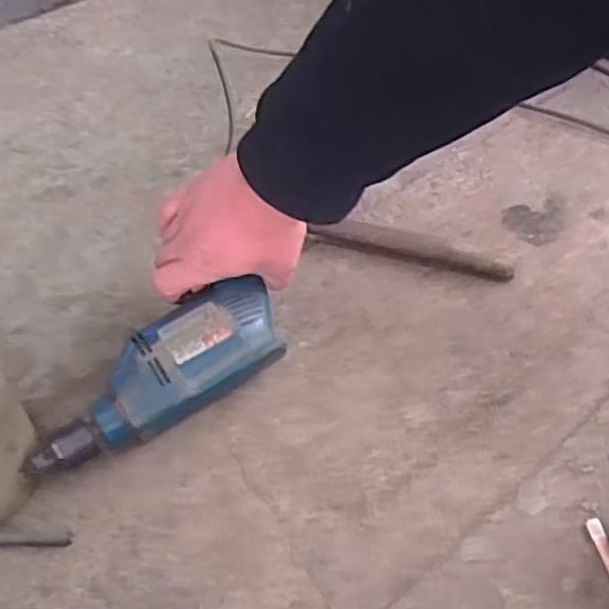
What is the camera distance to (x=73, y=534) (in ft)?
1.757

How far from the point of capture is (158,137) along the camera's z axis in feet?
2.720

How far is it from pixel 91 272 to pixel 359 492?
0.344m

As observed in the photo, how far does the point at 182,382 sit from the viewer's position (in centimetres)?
55.3

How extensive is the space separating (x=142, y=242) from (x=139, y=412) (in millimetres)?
235

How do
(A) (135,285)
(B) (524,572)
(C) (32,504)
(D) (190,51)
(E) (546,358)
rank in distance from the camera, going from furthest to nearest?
(D) (190,51), (A) (135,285), (E) (546,358), (C) (32,504), (B) (524,572)

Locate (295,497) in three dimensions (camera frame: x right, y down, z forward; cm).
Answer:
(-0.6, 14.4, 54.4)

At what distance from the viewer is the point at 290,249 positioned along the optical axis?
22.40 inches

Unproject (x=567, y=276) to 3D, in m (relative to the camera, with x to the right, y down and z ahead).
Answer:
(0.251, -0.027, 0.668)

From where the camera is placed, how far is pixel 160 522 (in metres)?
0.539

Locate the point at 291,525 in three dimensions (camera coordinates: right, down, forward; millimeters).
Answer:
(-9, 161, 530)

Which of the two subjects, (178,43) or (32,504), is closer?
(32,504)

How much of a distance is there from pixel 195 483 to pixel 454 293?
28.7cm

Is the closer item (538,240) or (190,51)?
(538,240)

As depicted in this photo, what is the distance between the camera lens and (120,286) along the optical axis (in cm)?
69.0

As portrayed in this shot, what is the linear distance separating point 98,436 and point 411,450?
240mm

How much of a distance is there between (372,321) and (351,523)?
18.8 cm

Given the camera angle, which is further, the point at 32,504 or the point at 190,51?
the point at 190,51

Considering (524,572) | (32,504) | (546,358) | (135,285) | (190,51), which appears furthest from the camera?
(190,51)

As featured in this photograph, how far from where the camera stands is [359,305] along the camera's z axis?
660 millimetres

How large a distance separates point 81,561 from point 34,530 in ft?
0.143

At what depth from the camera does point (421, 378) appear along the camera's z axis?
1.981 ft

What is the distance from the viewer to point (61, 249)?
28.49 inches
